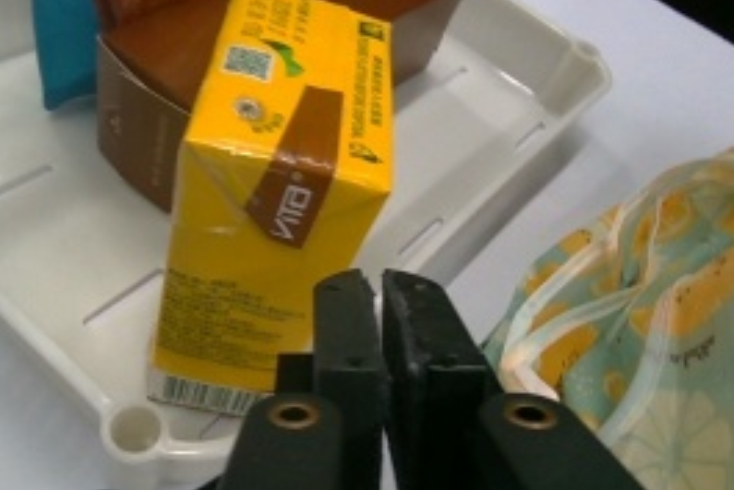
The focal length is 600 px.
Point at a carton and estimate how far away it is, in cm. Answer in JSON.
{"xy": [281, 189], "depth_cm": 11.5}
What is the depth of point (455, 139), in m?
0.308
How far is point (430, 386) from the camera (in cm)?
7.9
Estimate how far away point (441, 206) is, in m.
0.278
